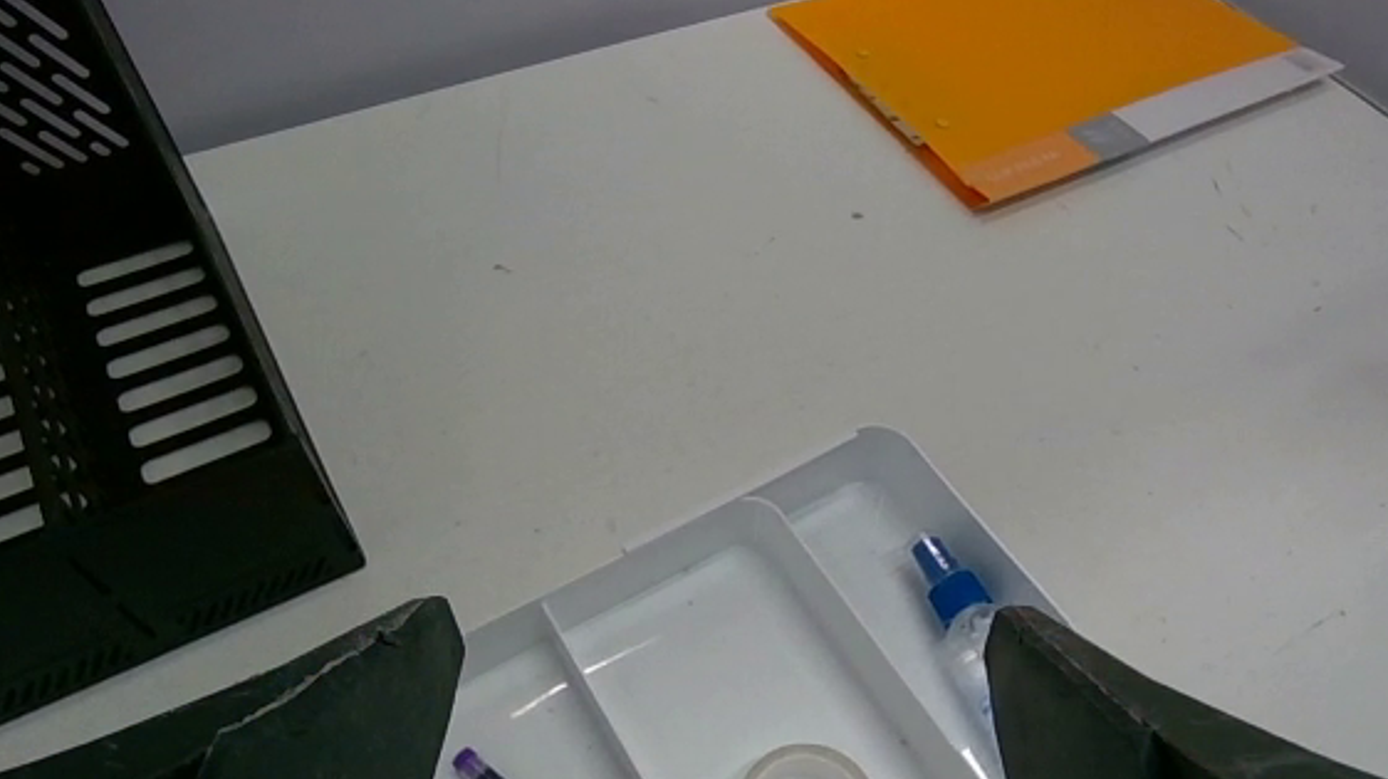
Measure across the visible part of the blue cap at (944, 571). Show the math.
True size ≈ 3.6 cm
Opposite edges: (924, 535), (964, 606)
Size in the image = √((964 - 924)² + (606 - 535)²) = 81 px
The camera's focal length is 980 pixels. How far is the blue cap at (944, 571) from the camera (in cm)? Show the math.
Depth = focal length × true size / size in the image = 980 × 3.6 / 81 = 43.6 cm
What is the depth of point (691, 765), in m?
0.380
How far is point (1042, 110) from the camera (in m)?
0.621
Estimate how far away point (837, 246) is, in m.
0.554
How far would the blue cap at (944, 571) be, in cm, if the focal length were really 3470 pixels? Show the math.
Depth = focal length × true size / size in the image = 3470 × 3.6 / 81 = 154.2 cm
